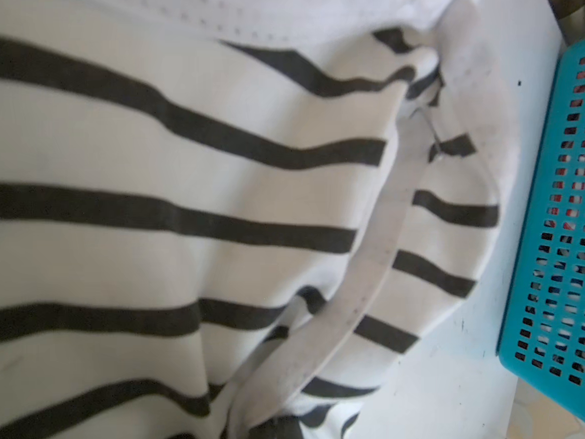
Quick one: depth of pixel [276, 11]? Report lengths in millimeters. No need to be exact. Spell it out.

Sixty-five millimetres

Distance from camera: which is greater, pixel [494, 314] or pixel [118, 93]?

Pixel [494, 314]

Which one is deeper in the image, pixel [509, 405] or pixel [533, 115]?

Pixel [509, 405]

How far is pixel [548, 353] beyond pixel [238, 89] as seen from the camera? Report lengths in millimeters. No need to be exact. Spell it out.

Two hundred thirty millimetres

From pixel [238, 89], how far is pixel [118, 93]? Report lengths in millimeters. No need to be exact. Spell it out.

Twenty-one millimetres

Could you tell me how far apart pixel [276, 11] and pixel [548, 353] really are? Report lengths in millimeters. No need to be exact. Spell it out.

Three hundred fifty-two millimetres

